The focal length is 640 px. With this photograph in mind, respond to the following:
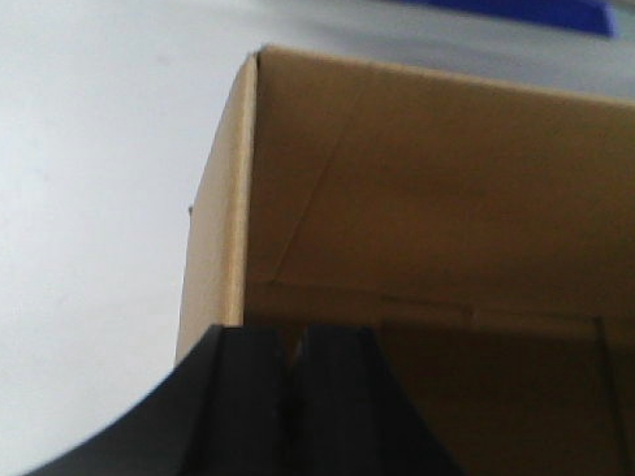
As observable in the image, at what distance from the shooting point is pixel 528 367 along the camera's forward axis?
49.8 cm

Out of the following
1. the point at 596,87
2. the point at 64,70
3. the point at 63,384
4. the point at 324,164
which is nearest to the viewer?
the point at 324,164

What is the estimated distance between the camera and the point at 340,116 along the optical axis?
306 millimetres

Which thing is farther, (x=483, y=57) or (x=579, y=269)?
(x=483, y=57)

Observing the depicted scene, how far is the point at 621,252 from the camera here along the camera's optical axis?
439 mm

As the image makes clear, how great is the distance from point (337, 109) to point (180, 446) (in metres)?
0.244

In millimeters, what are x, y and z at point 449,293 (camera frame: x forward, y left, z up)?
(488, -98, -41)

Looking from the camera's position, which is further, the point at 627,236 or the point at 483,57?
the point at 483,57

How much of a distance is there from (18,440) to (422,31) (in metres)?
0.556

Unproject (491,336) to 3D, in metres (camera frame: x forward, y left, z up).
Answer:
(0.503, -0.132, -0.075)

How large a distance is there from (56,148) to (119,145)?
5.1 centimetres

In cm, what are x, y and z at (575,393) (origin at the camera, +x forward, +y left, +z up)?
(49.7, -19.2, -11.6)

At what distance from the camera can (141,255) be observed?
50.0 cm

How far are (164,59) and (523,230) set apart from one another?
1.217 ft

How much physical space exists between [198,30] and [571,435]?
48.3 centimetres

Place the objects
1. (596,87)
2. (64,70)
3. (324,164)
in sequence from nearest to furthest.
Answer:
(324,164) → (64,70) → (596,87)

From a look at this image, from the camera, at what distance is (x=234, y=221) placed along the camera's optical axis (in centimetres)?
19.0

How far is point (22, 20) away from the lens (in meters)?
0.571

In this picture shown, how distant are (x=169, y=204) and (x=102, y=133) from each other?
8.8cm

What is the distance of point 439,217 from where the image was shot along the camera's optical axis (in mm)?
392

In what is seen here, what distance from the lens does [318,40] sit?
66.3cm

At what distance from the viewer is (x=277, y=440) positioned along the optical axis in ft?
0.274

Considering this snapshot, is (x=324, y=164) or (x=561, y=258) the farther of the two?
(x=561, y=258)
